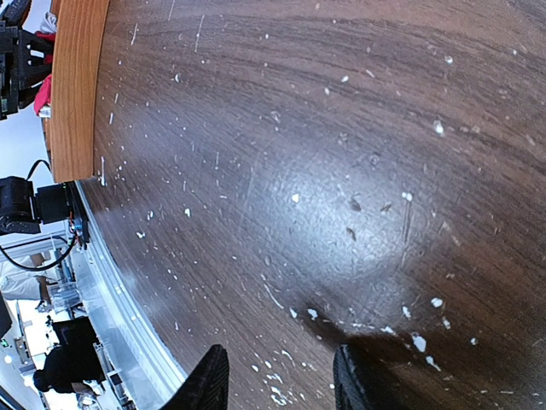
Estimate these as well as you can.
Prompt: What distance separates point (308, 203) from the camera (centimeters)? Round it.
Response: approximately 9 centimeters

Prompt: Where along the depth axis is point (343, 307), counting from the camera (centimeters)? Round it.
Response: approximately 9 centimeters

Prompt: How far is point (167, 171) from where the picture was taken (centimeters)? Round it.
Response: approximately 15 centimeters

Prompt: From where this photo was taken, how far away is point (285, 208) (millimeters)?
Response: approximately 100 millimeters

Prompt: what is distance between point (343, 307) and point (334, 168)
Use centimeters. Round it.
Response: approximately 5 centimeters

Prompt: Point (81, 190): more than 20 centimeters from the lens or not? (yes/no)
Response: yes

